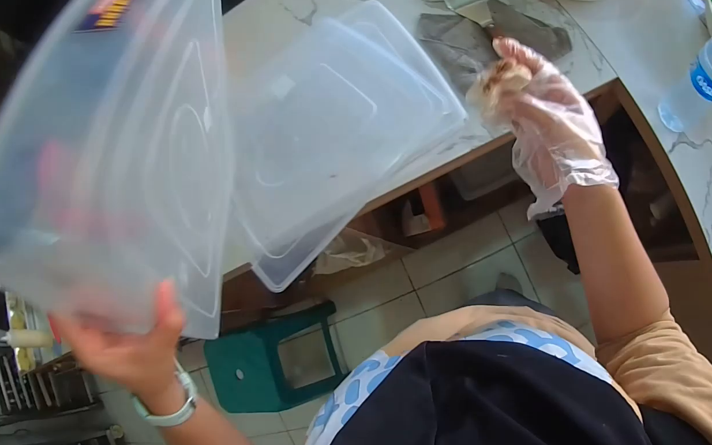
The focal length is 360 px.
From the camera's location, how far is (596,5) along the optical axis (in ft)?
1.402

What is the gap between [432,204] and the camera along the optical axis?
3.363 ft

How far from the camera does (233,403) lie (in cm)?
100.1

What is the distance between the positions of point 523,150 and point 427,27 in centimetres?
37.1

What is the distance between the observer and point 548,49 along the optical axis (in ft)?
1.429

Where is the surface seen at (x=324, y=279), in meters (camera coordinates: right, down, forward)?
(-0.129, 0.229, 1.422)

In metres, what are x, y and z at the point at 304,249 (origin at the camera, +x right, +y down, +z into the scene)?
(-0.070, 0.036, 0.480)

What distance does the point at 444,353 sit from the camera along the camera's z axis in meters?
0.253

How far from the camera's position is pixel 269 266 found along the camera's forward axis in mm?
496

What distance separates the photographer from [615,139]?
59.9 centimetres

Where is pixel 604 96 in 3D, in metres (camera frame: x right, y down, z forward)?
(0.417, -0.206, 0.464)

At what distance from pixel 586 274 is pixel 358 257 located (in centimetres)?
72.3

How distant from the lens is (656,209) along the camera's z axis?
59.2cm

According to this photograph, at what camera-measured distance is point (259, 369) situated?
37.93 inches
